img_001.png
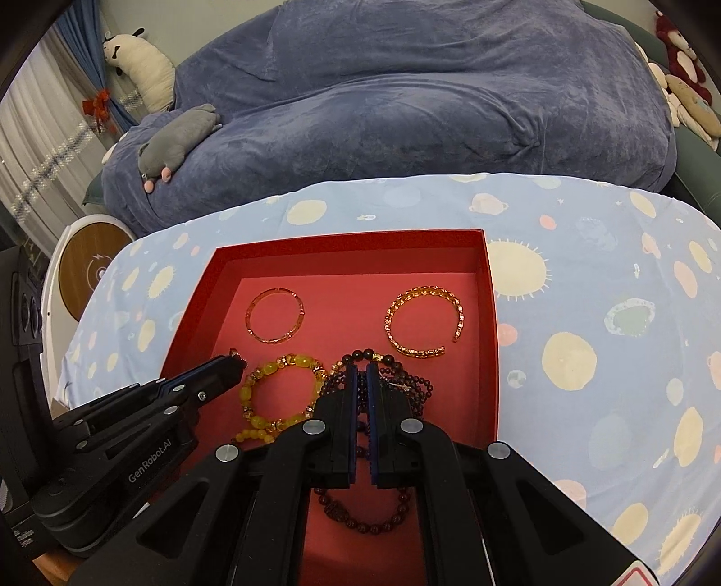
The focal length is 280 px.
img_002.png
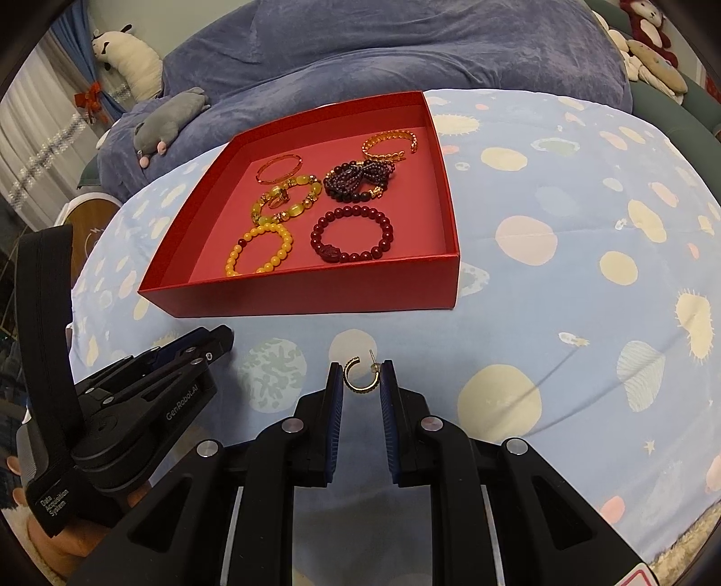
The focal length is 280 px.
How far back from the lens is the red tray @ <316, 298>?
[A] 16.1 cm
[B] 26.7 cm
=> A
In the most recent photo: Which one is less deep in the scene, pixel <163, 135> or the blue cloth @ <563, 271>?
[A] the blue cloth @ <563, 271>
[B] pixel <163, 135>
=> A
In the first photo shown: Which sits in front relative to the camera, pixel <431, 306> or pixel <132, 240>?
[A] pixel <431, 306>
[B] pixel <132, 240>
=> A
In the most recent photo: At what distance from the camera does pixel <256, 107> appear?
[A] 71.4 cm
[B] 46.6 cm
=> A
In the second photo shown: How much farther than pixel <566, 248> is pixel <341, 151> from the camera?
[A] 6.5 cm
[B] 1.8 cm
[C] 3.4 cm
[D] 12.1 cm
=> D
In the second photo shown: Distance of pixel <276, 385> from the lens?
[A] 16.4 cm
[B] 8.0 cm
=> A
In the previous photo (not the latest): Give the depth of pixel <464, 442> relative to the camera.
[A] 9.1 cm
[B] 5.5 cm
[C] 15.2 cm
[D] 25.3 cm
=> C
